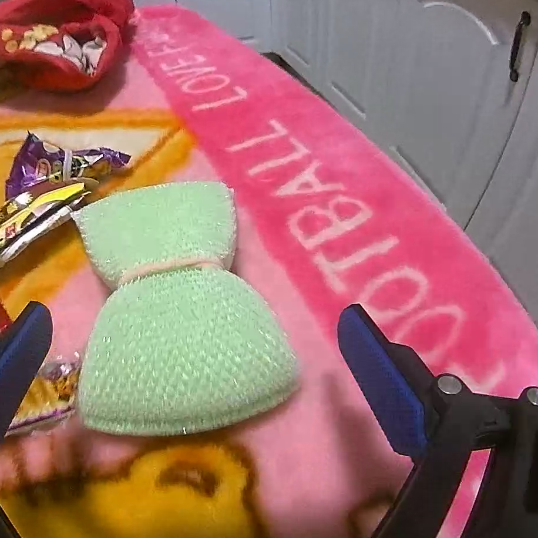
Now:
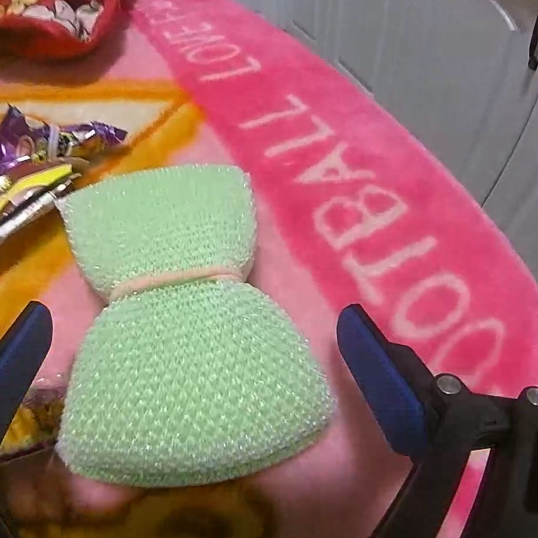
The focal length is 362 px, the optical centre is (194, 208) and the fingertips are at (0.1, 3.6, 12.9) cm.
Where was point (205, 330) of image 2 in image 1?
[192, 303]
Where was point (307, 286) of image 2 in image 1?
[281, 277]
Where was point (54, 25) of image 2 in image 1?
[63, 60]
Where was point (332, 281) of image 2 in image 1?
[302, 274]
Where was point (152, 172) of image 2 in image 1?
[152, 188]
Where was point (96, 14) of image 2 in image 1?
[100, 50]
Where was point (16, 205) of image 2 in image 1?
[37, 216]
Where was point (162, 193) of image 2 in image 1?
[160, 204]
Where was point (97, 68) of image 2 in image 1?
[101, 99]
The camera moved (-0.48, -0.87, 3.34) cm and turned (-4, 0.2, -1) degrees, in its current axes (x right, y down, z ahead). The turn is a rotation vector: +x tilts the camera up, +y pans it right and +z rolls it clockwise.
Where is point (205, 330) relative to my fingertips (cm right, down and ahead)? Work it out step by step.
Same point in image 1: (192, 303)
Lens distortion: small
With the camera's turn undone = (192, 303) rotated by (4, -0.2, 1) degrees = (189, 276)
Parallax in y = 276 - 330 = -54 px
Pixels from centre = 276 - 208 = 68 px
Depth = (focal length · move down - pixels from centre · move ahead) / parallax = (362 · (-0.87) - 68 · 3.34) / (-54) = (-314.94 - 227.12) / (-54) = -542.06 / (-54) = 10.0 cm
Right of the camera = (x - centre x) · depth / focal length = (205 - 194) · 10.0 / 362 = 0.3 cm
Down from the camera = (y - centre y) · depth / focal length = (330 - 208) · 10.0 / 362 = 3.4 cm
Offset = (right, down, depth) - fingertips = (0.3, 3.4, 10.0) - (0.1, 3.6, 12.9) = (0.2, -0.2, -2.9) cm
Is that point where the fingertips would close? maybe
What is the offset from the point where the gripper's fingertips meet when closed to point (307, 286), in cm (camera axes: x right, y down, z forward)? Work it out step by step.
Same point in image 1: (281, 277)
Lens distortion: small
With the camera's turn undone = (281, 277) rotated by (4, -0.2, 1) degrees = (278, 253)
Parallax in y = 253 - 286 = -33 px
Pixels from centre = 253 - 208 = 45 px
Depth = (focal length · move down - pixels from centre · move ahead) / parallax = (362 · (-0.87) - 45 · 3.34) / (-33) = (-314.94 - 150.3) / (-33) = -465.24 / (-33) = 14.1 cm
Right of the camera ≈ 4.6 cm
Down from the camera ≈ 3.2 cm
Offset = (right, down, depth) - fingertips = (4.6, 3.2, 14.1) - (0.1, 3.6, 12.9) = (4.5, -0.4, 1.2) cm
Is that point where the fingertips would close? maybe
